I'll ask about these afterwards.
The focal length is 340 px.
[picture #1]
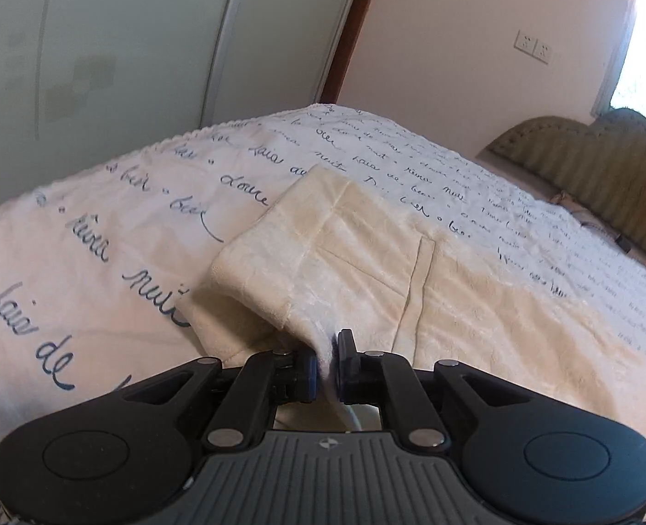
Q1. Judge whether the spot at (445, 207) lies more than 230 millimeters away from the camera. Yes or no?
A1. yes

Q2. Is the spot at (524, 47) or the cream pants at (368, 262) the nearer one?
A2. cream pants at (368, 262)

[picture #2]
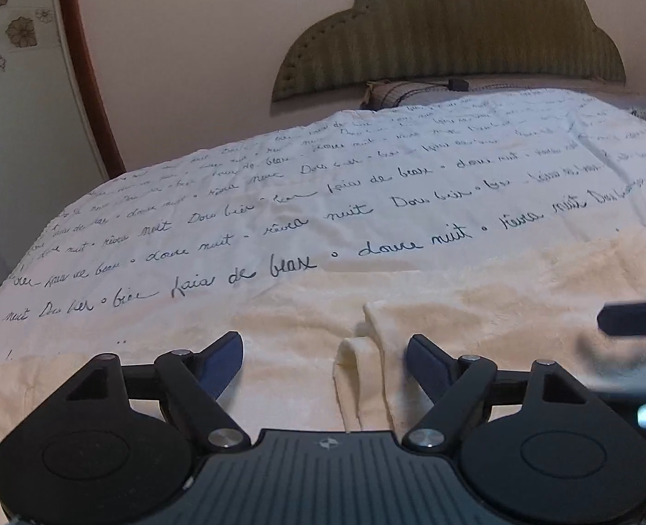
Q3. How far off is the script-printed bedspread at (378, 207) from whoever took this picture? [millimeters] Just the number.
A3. 316

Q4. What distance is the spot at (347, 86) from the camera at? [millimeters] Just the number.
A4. 1293

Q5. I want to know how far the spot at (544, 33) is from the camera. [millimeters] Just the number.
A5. 1146

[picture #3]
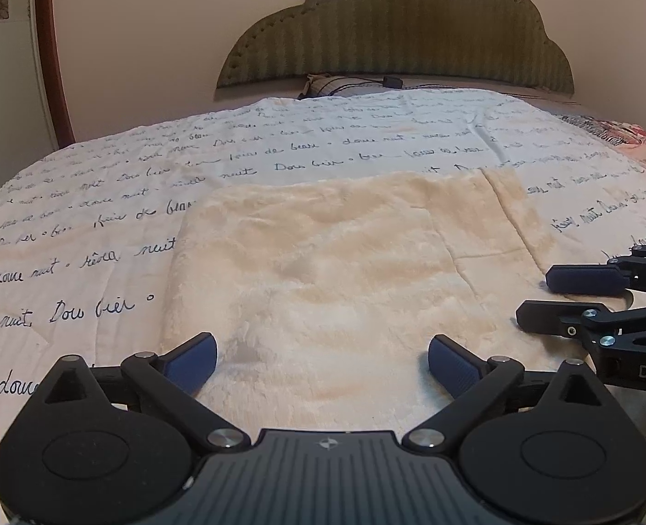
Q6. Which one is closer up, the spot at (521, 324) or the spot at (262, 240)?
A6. spot at (521, 324)

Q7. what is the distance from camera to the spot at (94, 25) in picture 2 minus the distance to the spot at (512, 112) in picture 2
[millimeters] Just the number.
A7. 451

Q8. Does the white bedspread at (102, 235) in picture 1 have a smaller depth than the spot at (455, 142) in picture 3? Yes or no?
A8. yes

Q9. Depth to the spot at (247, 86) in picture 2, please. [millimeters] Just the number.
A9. 1267

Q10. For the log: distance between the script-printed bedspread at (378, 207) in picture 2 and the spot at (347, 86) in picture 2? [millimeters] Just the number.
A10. 1192

